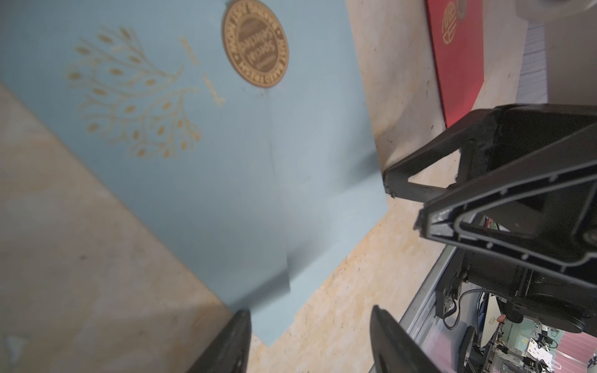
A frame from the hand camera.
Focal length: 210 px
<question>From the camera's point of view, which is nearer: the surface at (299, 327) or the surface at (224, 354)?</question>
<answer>the surface at (224, 354)</answer>
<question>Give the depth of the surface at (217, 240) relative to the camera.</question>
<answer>roughly 0.079 meters</answer>
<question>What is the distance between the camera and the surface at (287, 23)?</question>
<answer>roughly 0.080 meters</answer>
